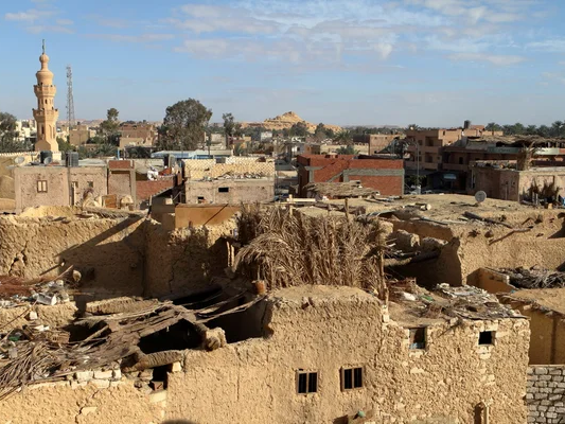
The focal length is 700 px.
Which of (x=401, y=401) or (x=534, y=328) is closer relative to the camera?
(x=401, y=401)

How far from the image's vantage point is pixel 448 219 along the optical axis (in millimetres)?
18725

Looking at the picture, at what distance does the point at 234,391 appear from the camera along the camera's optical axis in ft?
28.9

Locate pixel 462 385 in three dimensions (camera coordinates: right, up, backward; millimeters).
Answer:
(2540, -2443, -9857)

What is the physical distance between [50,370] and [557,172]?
89.6 ft

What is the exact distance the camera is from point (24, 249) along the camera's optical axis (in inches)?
498

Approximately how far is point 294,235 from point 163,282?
322 cm

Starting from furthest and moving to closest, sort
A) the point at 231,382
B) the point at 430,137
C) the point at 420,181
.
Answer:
1. the point at 430,137
2. the point at 420,181
3. the point at 231,382

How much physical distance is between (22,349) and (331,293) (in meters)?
3.99

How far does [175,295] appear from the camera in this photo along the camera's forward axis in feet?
36.5

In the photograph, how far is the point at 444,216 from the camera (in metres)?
19.4

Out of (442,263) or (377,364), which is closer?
(377,364)

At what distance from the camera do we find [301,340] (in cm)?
910

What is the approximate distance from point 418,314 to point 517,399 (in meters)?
1.90

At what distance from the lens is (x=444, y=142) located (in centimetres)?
5232

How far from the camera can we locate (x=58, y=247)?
12.8 metres

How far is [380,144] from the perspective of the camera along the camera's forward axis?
6789cm

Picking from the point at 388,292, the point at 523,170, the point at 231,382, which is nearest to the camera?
the point at 231,382

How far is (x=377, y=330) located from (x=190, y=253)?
3.91 m

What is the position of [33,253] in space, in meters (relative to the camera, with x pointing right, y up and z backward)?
(-4.55, -0.77, -12.71)

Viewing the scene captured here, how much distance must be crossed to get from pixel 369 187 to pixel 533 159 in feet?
36.3

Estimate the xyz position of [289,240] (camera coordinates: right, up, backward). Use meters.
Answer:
(0.11, -0.40, -9.96)

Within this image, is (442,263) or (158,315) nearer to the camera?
(158,315)
